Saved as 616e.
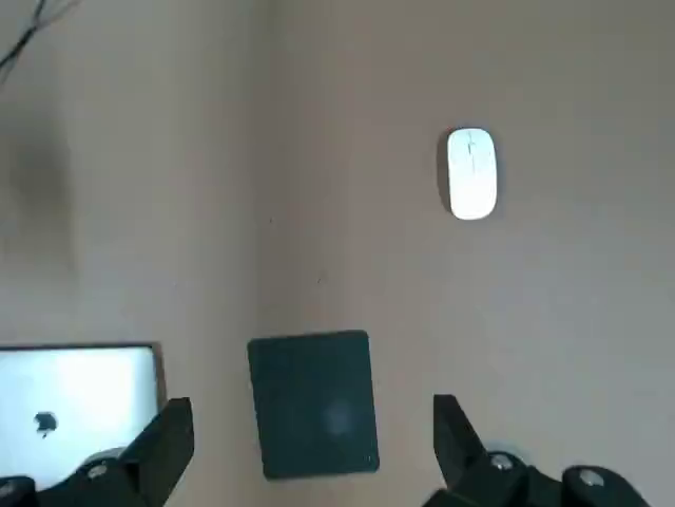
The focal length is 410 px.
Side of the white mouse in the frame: right.
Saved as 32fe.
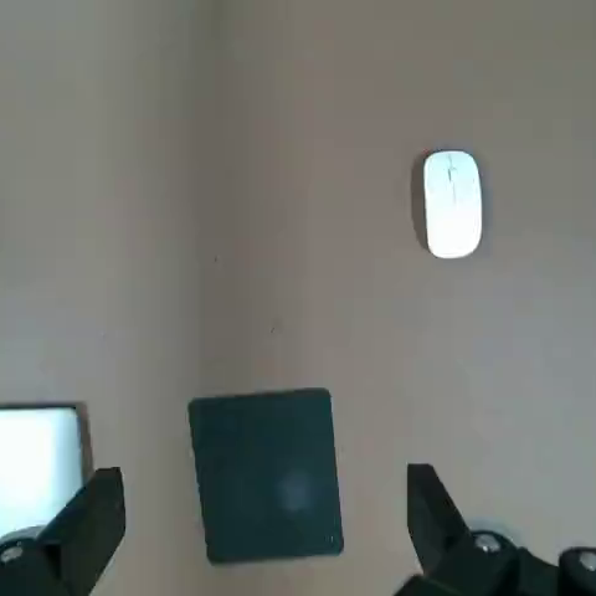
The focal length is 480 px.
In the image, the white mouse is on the right.
